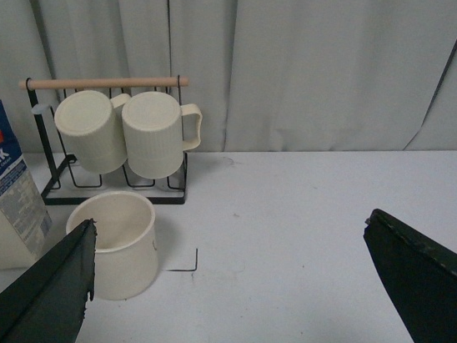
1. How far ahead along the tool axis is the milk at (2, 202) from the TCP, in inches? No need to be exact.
8 in
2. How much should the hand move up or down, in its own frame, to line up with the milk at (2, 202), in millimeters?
down: 152 mm
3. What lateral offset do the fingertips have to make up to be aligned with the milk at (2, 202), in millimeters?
left: 204 mm
